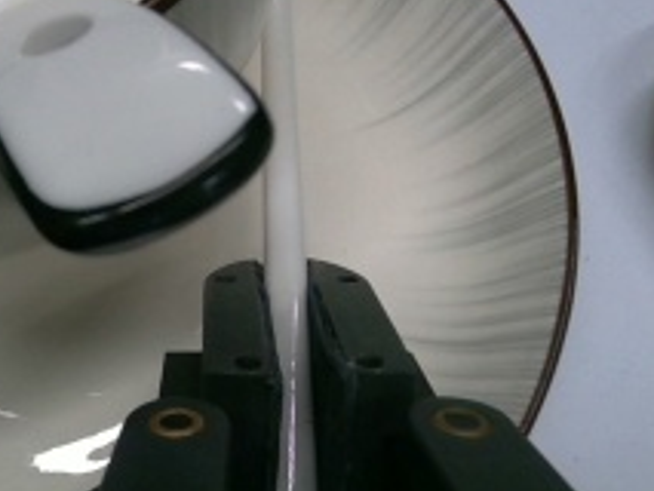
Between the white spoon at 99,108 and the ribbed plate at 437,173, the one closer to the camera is the white spoon.
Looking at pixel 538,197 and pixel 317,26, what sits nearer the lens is pixel 538,197.
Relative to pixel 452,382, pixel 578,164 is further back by 45 mm.
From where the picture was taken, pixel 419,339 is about 120 mm away.
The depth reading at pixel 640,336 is 138 mm.
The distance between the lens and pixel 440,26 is 139 mm.
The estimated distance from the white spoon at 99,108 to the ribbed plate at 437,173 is 96 mm.
